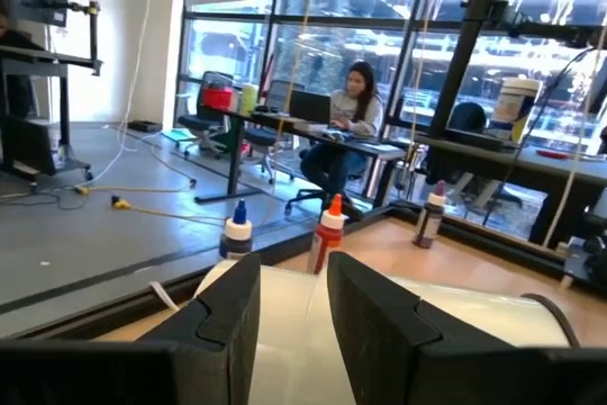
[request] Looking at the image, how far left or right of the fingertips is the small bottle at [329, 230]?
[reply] My estimate is 7.9 centimetres right.
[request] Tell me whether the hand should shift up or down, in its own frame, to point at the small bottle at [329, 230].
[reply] Move down.
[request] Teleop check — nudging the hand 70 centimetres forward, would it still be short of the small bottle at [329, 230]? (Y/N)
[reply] N.
